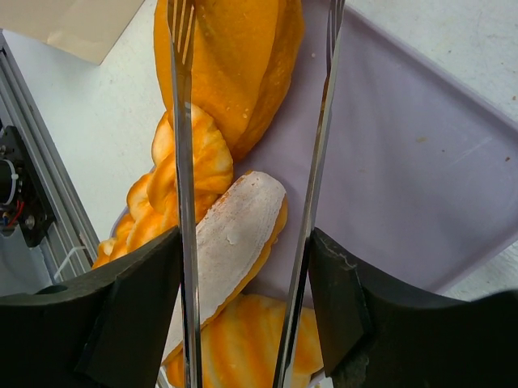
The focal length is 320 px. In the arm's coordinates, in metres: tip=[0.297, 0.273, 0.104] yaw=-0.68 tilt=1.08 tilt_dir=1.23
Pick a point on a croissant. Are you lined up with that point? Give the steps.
Croissant: at (239, 341)
Spot straight below the gripper: (314, 233)
Error right in the image ≈ -0.033 m
Error up in the image ≈ -0.068 m
Image right, in the arm's axes = (cos(yaw), sin(yaw)) = (cos(-0.68), sin(-0.68)) = (0.778, -0.629)
Image up, in the arm's axes = (-sin(yaw), cos(yaw)) = (0.629, 0.778)
Move = error right × image right + error up × image up = -0.033 × (0.778, -0.629) + (-0.068) × (0.629, 0.778) = (-0.068, -0.032) m
New position = tip + move = (0.297, 0.273) + (-0.068, -0.032) = (0.229, 0.241) m
Length of the move = √((-0.068)² + (-0.032)²) = 0.075 m
Lined up (within 0.02 m)? 0.075 ≥ 0.02, so no
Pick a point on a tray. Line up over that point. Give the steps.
Tray: at (419, 185)
Spot straight below the gripper: (314, 233)
Error right in the image ≈ 0.069 m
Error up in the image ≈ 0.030 m
Image right, in the arm's axes = (cos(yaw), sin(yaw)) = (cos(-0.68), sin(-0.68)) = (0.778, -0.629)
Image up, in the arm's axes = (-sin(yaw), cos(yaw)) = (0.629, 0.778)
Move = error right × image right + error up × image up = 0.069 × (0.778, -0.629) + 0.030 × (0.629, 0.778) = (0.073, -0.020) m
New position = tip + move = (0.297, 0.273) + (0.073, -0.020) = (0.370, 0.253) m
Length of the move = √(0.073² + (-0.020)²) = 0.076 m
Lined up before the move (within 0.02 m)? 0.076 ≥ 0.02, so no
